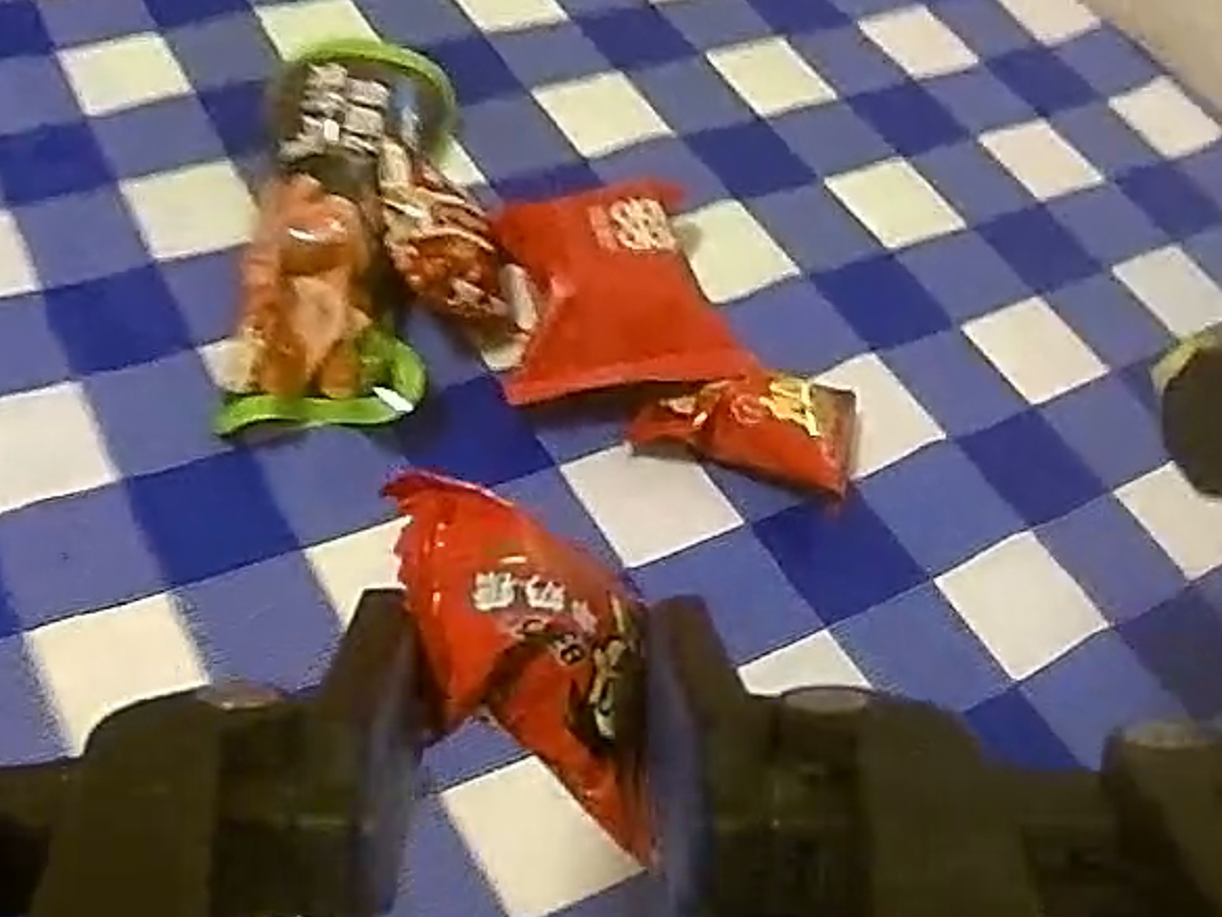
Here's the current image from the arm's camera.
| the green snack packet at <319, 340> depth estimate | 32 centimeters |
